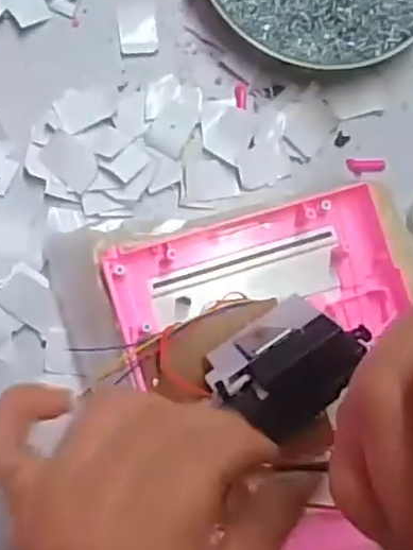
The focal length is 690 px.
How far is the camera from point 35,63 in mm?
359

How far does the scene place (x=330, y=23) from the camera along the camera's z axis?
14.49 inches

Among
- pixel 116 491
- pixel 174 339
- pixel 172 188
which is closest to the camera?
pixel 116 491

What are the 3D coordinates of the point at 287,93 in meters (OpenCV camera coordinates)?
(0.043, -0.097, 0.372)

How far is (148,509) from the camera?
8.07 inches

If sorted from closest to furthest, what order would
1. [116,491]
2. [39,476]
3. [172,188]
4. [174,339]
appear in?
[116,491] → [39,476] → [174,339] → [172,188]

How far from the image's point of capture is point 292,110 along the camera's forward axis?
1.215 feet

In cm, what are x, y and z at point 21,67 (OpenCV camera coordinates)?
(-9.7, -10.9, 35.8)

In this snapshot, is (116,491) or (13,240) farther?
(13,240)

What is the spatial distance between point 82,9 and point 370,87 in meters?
0.161

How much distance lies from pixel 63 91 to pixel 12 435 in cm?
19.3

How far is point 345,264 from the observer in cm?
33.3

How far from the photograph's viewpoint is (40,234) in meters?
0.348

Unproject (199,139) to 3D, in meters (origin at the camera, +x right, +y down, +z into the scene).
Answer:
(-0.004, -0.071, 0.360)

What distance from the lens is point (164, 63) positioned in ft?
1.209

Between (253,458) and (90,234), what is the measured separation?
0.146 meters

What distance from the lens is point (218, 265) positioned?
13.12 inches

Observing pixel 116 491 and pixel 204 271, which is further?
pixel 204 271

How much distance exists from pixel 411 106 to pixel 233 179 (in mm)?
109

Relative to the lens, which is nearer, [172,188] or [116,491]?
[116,491]

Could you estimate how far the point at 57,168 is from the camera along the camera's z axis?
1.142 ft

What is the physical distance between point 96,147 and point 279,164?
9.7 cm

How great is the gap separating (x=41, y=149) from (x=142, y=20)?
0.090 metres
